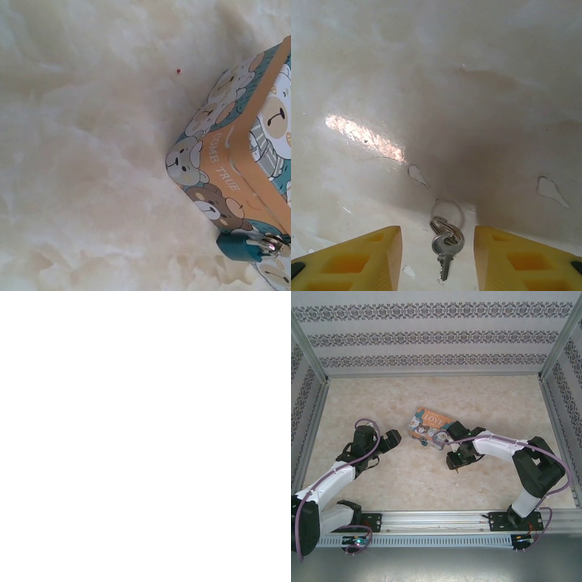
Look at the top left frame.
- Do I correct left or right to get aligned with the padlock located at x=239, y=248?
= right
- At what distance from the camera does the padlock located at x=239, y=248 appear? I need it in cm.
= 23.1
